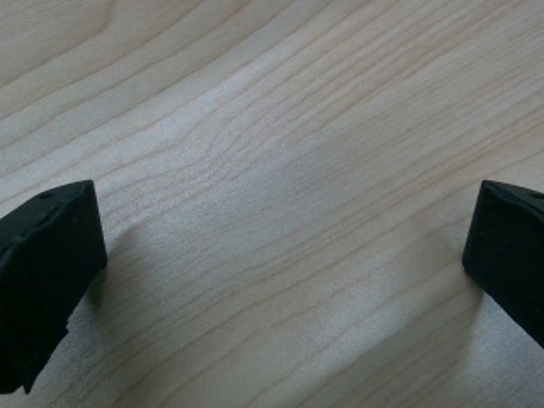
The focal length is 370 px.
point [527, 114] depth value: 12.2 cm
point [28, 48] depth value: 12.1 cm
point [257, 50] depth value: 12.6 cm
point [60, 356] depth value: 8.8 cm
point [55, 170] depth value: 10.6 cm
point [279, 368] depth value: 9.0 cm
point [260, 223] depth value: 10.3 cm
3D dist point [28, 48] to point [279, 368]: 13.0 cm
